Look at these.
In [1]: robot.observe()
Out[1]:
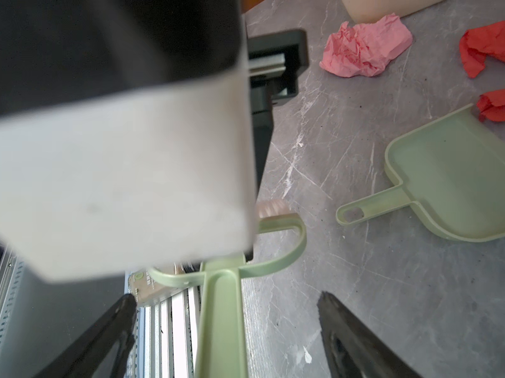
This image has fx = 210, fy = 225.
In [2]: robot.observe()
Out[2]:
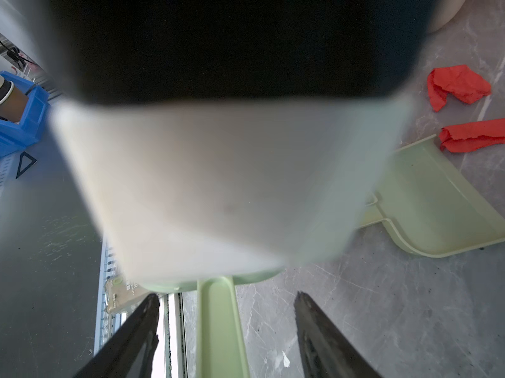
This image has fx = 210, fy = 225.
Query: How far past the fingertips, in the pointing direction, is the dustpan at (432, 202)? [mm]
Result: ~154 millimetres
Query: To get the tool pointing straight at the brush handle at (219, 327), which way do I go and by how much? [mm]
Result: 2 millimetres to the left, 9 millimetres down
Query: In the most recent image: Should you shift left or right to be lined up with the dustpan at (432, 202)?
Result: right
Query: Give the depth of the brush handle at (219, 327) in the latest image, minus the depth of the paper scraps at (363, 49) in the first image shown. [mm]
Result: -217 millimetres
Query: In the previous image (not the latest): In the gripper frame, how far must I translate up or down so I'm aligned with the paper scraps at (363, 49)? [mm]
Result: 112 millimetres up
